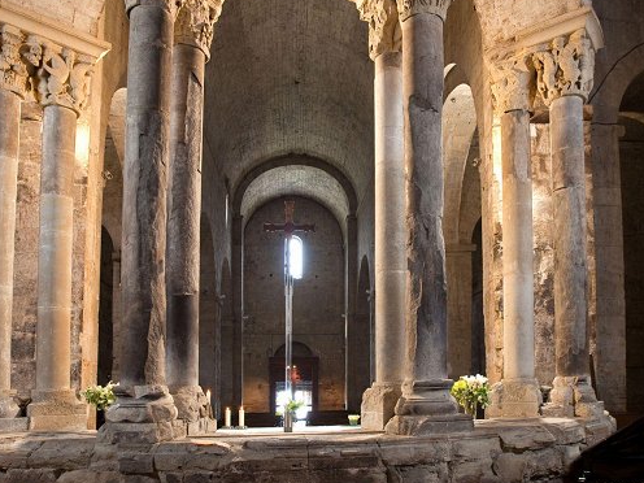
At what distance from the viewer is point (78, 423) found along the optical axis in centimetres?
1050

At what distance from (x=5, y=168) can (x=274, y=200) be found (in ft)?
75.1

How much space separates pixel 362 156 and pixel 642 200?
810 cm

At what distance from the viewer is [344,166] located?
2729 cm

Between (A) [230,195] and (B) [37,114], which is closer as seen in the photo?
(B) [37,114]

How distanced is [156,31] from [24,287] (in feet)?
13.6

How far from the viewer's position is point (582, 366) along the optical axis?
34.1ft

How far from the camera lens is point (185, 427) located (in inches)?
339

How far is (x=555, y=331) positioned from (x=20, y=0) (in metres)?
7.68

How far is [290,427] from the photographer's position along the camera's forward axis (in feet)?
32.3

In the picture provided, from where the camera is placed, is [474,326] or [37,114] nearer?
[37,114]

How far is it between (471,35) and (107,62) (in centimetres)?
543

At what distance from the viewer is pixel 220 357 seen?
2492 centimetres

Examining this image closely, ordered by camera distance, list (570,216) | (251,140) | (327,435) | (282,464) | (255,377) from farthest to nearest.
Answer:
(255,377), (251,140), (570,216), (327,435), (282,464)

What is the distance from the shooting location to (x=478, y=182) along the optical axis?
1949cm

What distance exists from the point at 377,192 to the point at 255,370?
23.3 meters

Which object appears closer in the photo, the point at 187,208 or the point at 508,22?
the point at 187,208

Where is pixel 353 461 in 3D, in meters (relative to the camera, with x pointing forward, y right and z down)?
(6.95, 0.26, 1.76)

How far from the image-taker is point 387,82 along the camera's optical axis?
10.3 meters

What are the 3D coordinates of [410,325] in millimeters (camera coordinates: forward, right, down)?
(8402, 865, 814)

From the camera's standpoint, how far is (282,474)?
6.86m

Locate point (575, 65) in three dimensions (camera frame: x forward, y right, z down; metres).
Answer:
(10.68, 3.16, -2.19)

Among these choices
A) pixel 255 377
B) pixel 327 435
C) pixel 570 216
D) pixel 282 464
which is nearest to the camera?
pixel 282 464
